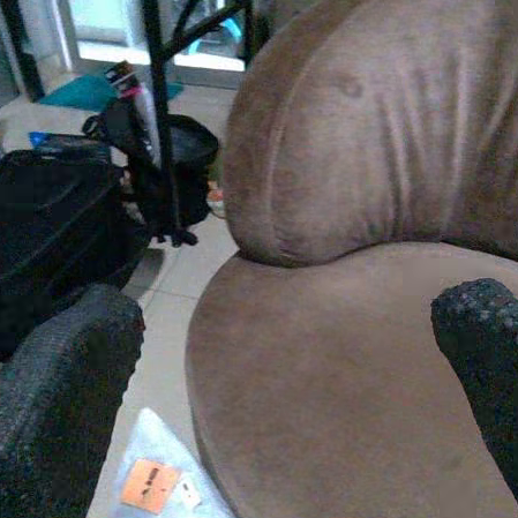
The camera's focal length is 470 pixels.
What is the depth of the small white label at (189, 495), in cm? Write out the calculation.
Physical size ≈ 3.1 cm
Endpoints: (181, 477), (195, 506)
Size in the image = √((195 - 181)² + (506 - 477)²) = 32 px
Depth = focal length × physical size / size in the image = 470 × 3.1 / 32 = 45.5 cm
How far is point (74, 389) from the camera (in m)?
0.070
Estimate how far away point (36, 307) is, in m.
0.932
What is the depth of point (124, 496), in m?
0.461
